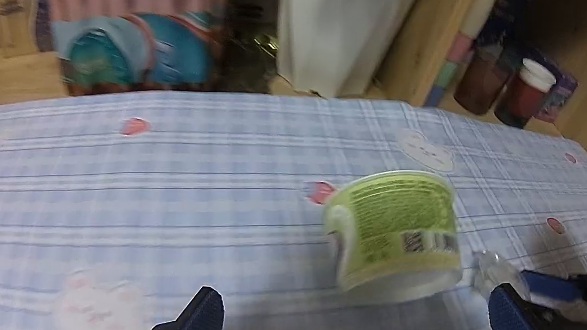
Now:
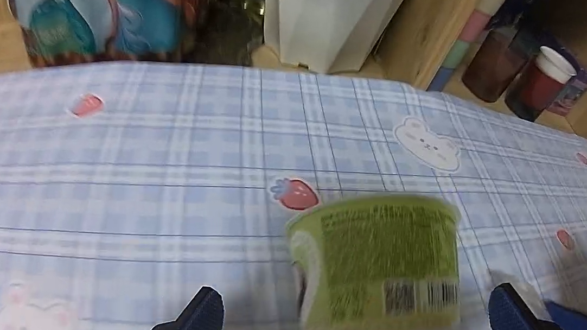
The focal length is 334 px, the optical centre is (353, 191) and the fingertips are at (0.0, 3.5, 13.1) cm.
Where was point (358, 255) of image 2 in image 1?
[380, 215]
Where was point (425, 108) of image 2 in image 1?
[422, 122]
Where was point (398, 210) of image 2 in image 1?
[407, 182]
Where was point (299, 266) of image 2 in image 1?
[336, 234]
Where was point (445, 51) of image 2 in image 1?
[435, 72]
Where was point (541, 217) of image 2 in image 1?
[531, 208]
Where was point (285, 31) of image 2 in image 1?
[298, 63]
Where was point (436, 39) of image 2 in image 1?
[427, 62]
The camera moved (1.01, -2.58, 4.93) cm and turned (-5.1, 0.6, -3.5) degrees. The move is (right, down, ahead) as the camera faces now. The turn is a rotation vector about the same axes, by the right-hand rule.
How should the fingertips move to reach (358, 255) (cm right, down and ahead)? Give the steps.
Same point in image 1: (380, 215)
Lens distortion: small
Corrected for the turn = (380, 215) rotated by (5.1, -0.6, 3.5) degrees = (376, 187)
Shift in y = 187 - 255 = -68 px
Pixels from centre = 187 - 191 = -4 px
Depth = (focal length · move down - pixels from centre · move ahead) / shift = (334 · (-2.58) - (-4) · 4.93) / (-68) = (-861.72 - (-19.72)) / (-68) = -842 / (-68) = 12.4 cm
Right of the camera = (x - centre x) · depth / focal length = (358 - 353) · 12.4 / 334 = 0.2 cm
Down from the camera = (y - centre y) · depth / focal length = (255 - 191) · 12.4 / 334 = 2.4 cm
Offset = (right, down, depth) - fingertips = (0.2, 2.4, 12.4) - (0.0, 3.5, 13.1) = (0.2, -1.1, -0.7) cm
Between the fingers? maybe
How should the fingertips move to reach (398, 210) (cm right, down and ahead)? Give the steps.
Same point in image 1: (407, 182)
Lens distortion: small
Corrected for the turn = (407, 182) rotated by (5.1, -0.6, 3.5) degrees = (405, 155)
Shift in y = 155 - 210 = -55 px
Pixels from centre = 155 - 191 = -36 px
Depth = (focal length · move down - pixels from centre · move ahead) / shift = (334 · (-2.58) - (-36) · 4.93) / (-55) = (-861.72 - (-177.48)) / (-55) = -684.24 / (-55) = 12.4 cm
Right of the camera = (x - centre x) · depth / focal length = (398 - 353) · 12.4 / 334 = 1.7 cm
Down from the camera = (y - centre y) · depth / focal length = (210 - 191) · 12.4 / 334 = 0.7 cm
Offset = (right, down, depth) - fingertips = (1.7, 0.7, 12.4) - (0.0, 3.5, 13.1) = (1.7, -2.8, -0.7) cm
Between the fingers? no
